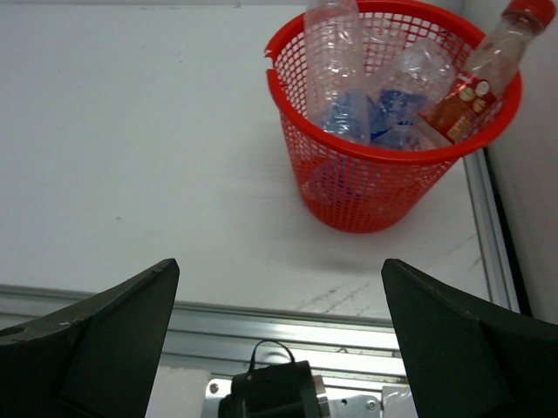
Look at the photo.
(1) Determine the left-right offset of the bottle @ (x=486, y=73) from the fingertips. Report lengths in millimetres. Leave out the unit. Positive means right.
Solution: +185
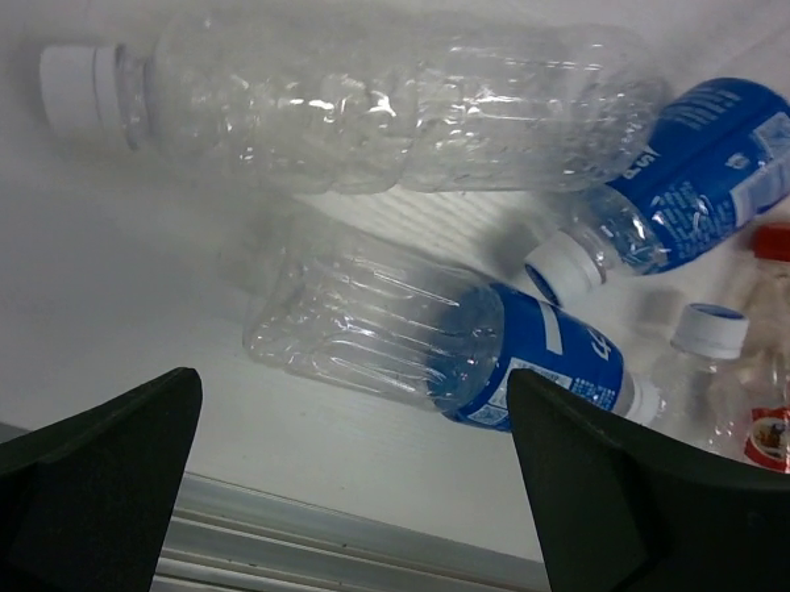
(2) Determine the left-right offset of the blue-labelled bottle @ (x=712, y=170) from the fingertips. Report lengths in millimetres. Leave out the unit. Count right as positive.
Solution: +141
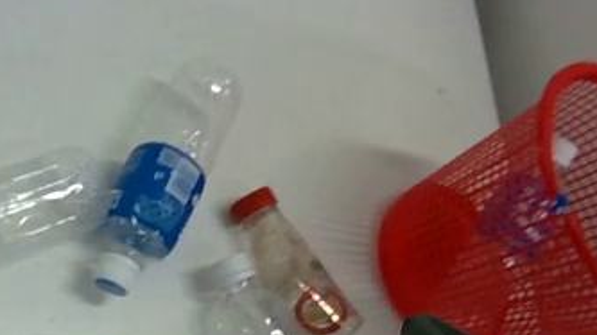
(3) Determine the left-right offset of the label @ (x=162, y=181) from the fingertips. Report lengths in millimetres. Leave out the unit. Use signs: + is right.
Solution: -33
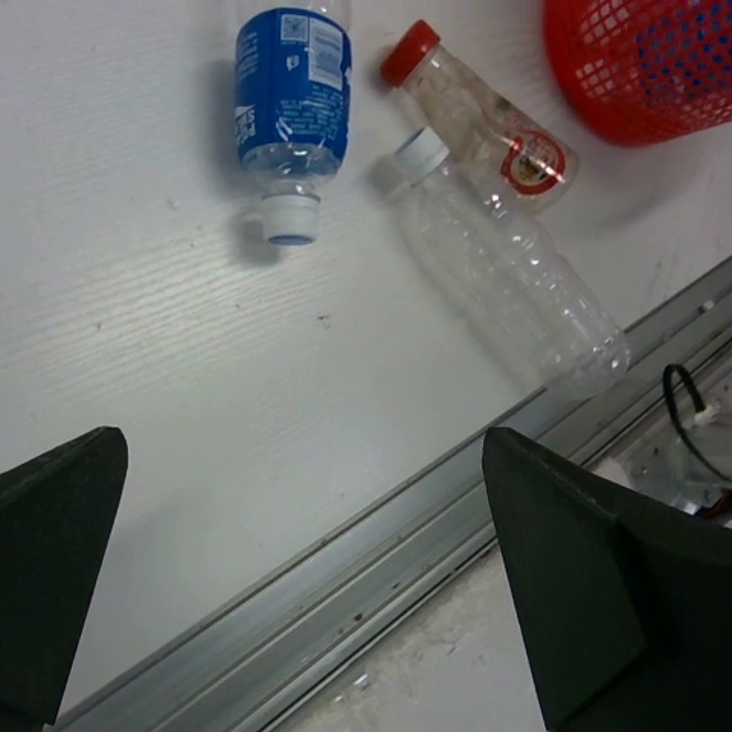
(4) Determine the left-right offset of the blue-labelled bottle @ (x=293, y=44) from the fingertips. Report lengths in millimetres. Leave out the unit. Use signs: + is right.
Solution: -10
